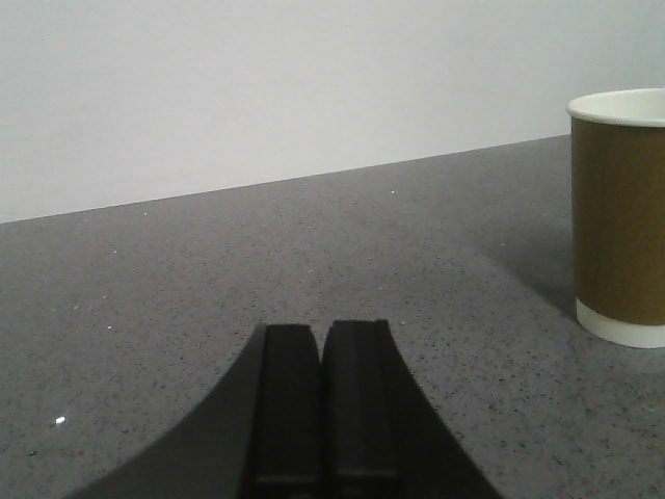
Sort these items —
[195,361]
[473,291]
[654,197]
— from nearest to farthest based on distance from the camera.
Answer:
[654,197]
[195,361]
[473,291]

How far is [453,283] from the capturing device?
382 mm

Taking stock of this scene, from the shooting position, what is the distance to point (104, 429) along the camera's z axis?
0.28 m

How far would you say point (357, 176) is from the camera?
25.94 inches

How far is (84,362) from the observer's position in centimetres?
33.6

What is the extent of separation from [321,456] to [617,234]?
256 millimetres

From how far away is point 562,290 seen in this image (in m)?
0.36

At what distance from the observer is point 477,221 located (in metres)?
0.48

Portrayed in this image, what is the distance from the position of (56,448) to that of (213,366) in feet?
0.30

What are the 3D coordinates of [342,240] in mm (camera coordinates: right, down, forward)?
(21, 12, 476)

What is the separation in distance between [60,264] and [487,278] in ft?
1.26

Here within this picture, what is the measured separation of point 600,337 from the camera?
12.11 inches

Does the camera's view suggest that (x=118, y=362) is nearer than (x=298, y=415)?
No

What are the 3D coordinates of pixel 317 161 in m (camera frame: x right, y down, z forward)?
(-0.003, -0.089, 0.684)

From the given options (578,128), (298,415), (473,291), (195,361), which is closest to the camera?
(298,415)

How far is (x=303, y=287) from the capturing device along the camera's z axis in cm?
40.1

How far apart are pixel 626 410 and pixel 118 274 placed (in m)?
0.39

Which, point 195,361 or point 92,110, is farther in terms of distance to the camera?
point 92,110

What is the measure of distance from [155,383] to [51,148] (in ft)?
1.38

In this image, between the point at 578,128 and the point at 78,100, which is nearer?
the point at 578,128

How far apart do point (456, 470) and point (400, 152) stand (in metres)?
0.65

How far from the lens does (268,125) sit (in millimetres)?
655

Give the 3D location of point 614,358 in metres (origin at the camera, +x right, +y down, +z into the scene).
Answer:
(0.164, 0.072, 0.289)
